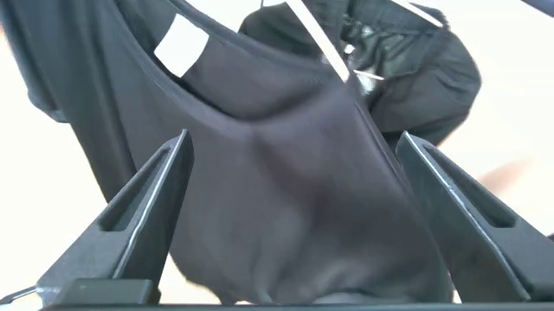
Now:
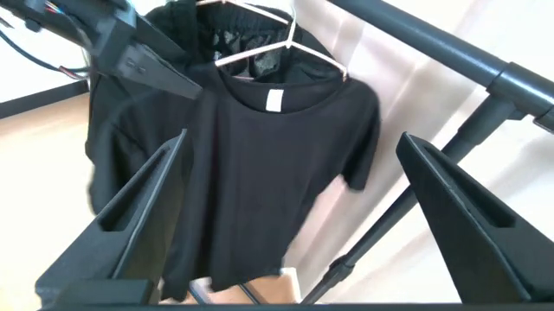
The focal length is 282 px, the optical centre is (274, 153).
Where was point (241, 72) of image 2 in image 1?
[365, 69]
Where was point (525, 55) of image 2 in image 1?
out of view
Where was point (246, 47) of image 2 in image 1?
[381, 43]
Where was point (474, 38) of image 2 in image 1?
out of view
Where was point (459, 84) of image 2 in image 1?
out of view
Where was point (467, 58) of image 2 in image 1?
out of view
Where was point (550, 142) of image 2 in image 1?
out of view
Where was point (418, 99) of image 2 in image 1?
out of view
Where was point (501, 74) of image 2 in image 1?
out of view
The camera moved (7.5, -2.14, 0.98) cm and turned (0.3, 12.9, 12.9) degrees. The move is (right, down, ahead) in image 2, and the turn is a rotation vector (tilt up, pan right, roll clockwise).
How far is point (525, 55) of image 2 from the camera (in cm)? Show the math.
Match in image 1: out of view, so can't triangulate
Depth ≈ 36.5 cm
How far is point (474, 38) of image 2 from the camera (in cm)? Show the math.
Match in image 1: out of view, so can't triangulate
Depth ≈ 40.2 cm
